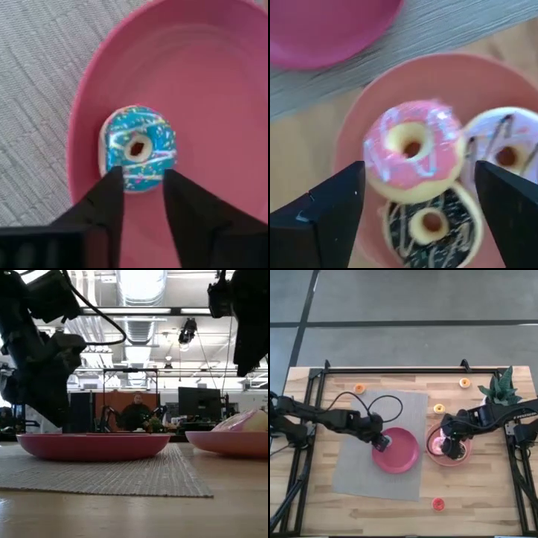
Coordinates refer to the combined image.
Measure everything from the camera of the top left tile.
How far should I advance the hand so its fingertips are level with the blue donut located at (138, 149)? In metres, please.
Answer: ~0.031 m
